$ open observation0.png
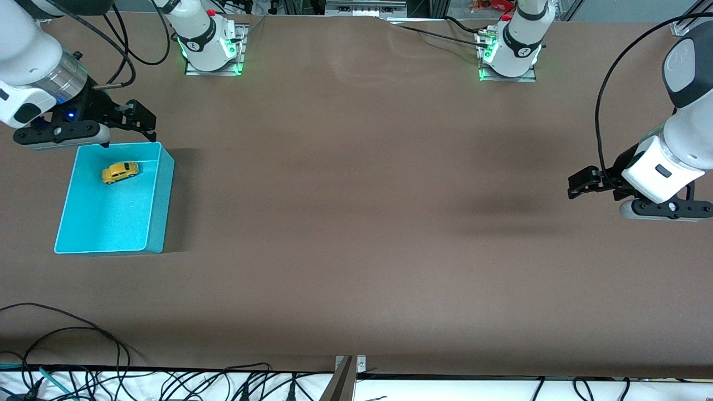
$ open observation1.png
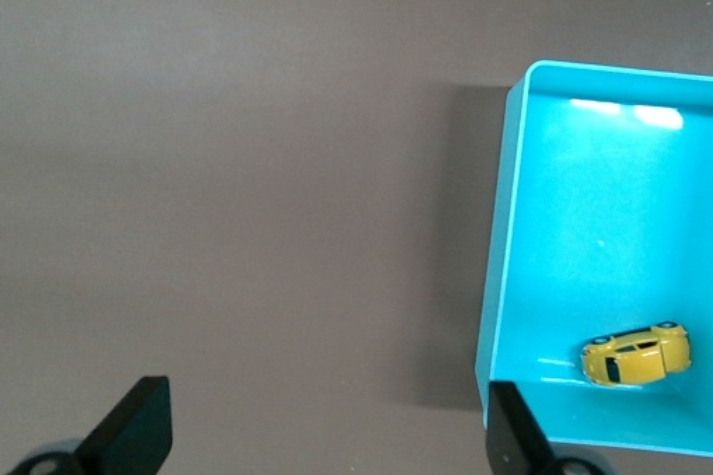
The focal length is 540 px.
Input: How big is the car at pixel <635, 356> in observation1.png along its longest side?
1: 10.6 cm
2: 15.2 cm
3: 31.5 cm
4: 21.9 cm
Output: 1
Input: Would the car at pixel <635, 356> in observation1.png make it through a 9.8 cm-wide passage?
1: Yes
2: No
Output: 1
